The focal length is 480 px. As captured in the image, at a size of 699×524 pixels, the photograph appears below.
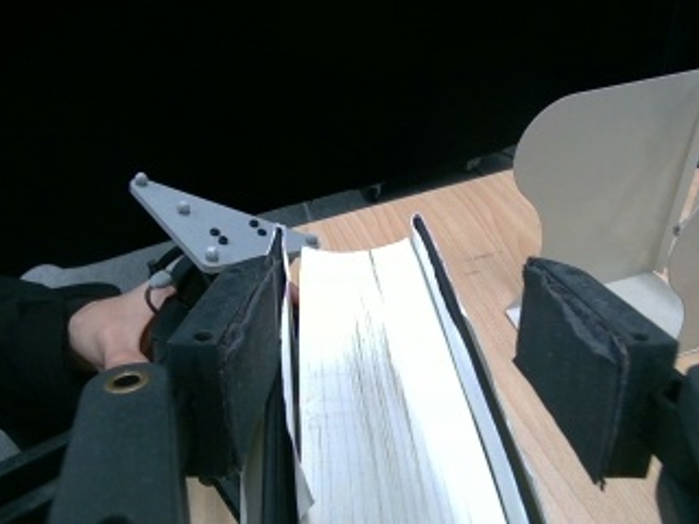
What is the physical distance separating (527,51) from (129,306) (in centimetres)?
143.8

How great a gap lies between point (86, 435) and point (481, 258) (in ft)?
1.42

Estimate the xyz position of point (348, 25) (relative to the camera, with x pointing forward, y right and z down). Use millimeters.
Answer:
(1211, -2, -607)

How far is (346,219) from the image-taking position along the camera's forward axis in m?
0.57

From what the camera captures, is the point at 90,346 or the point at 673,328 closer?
the point at 90,346

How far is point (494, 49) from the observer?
4.419ft

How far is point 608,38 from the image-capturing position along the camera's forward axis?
1.40m

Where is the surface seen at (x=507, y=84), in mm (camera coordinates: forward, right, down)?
(1419, 479, -538)

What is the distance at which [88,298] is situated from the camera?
304mm

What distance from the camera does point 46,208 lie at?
115.6 cm

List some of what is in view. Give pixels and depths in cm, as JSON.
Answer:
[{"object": "bookend rack", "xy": [662, 206], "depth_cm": 35.9}]

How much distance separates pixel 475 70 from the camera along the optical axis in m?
1.37

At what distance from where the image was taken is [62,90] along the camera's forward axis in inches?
41.75

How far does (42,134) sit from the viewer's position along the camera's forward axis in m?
1.08

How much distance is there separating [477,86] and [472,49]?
4.34 inches

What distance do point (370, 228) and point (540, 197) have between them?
233 mm

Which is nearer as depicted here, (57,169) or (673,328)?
(673,328)

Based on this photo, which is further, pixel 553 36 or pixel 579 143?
pixel 553 36
